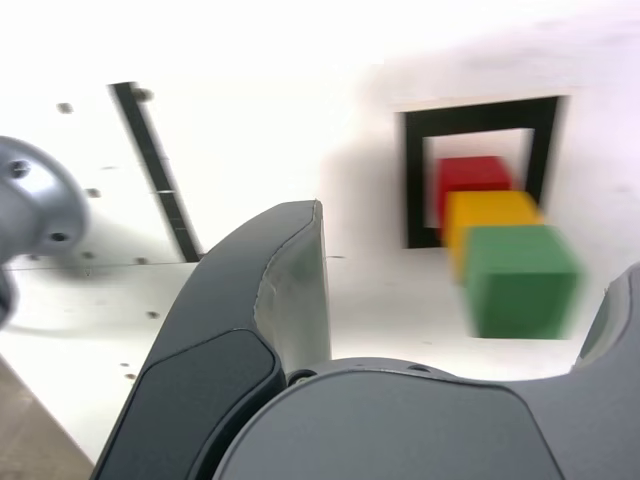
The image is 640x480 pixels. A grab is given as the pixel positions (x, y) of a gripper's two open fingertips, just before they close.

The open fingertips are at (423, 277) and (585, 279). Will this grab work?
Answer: Yes

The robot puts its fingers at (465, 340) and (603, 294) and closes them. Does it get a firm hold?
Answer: No

